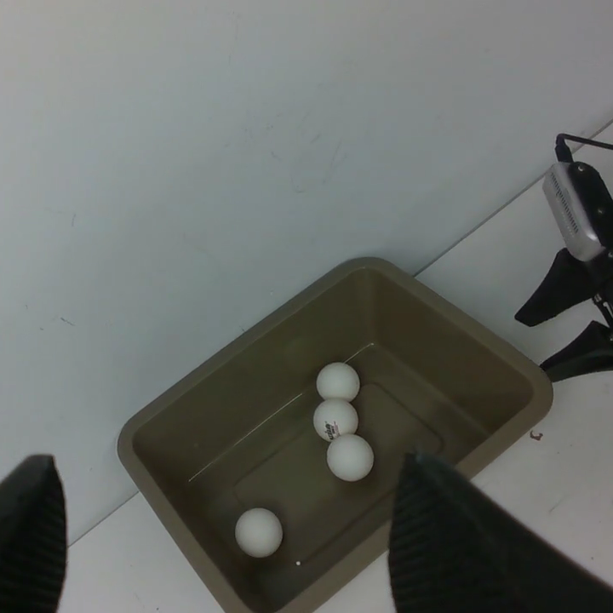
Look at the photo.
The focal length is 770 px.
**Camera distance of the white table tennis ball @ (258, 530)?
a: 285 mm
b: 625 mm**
b

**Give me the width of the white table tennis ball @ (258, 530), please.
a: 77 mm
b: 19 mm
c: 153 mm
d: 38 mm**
d

